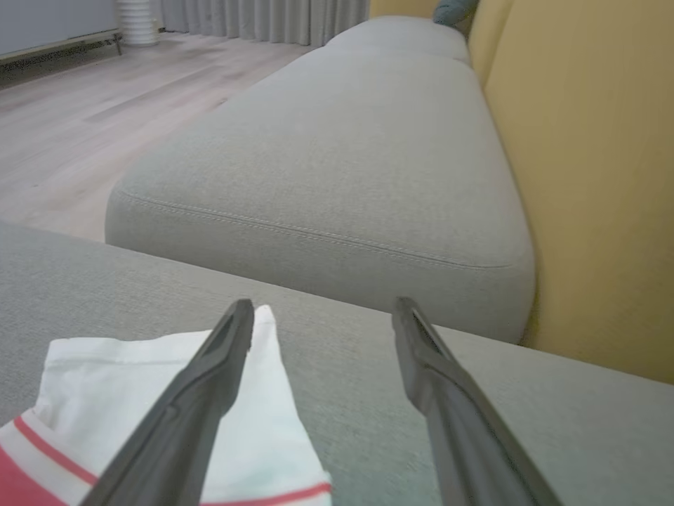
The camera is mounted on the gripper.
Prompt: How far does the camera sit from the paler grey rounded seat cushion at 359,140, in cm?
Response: 54.0

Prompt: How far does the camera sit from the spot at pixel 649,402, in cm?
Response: 22.3

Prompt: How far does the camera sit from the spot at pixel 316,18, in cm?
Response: 310.3

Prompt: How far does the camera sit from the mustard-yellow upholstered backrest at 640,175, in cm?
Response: 31.1

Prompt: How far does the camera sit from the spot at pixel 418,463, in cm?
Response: 16.5

